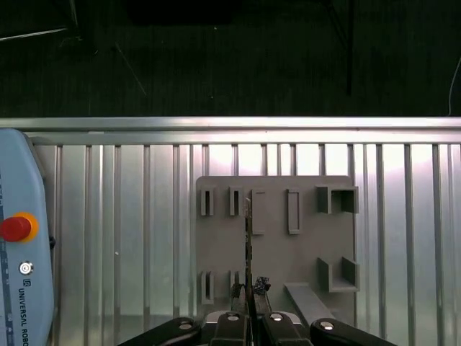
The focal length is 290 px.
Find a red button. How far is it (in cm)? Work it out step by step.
Location: (15, 228)
Edges: (15, 217), (15, 241)
Size in the image = 241 - 217 = 24 px
True size: about 2.7 cm
Distance = focal length * true size / size in the image = 290 * 2.7 / 24 = 32.6 cm
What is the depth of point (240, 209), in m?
0.35
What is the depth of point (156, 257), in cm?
37.8
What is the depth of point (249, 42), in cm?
116.2
